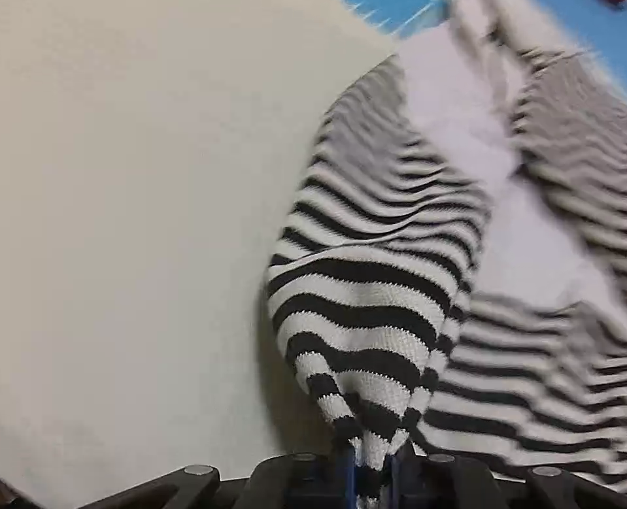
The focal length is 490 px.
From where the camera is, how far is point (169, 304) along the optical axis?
8.53 inches

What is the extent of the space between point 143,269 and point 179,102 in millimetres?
115

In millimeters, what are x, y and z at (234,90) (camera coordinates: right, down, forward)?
(-52, -105, 298)

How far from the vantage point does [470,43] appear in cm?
38.7

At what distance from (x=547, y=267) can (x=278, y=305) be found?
0.180m

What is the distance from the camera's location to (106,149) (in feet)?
0.824

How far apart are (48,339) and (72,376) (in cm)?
2.1

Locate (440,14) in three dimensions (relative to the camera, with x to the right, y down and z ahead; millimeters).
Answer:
(118, -245, 436)

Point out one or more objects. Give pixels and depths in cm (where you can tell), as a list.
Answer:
- cream-and-blue bed [60, 176]: 23.6 cm
- striped garment [380, 300]

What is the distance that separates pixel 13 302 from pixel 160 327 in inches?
2.94

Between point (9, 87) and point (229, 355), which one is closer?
point (229, 355)

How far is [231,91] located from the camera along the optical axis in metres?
0.297

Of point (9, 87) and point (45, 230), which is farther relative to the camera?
point (9, 87)

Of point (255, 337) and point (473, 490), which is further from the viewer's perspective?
point (255, 337)

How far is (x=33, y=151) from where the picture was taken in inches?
9.40

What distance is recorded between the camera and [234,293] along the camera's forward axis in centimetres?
22.7

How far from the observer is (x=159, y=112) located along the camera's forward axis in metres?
0.274

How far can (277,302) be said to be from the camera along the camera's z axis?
0.192 m
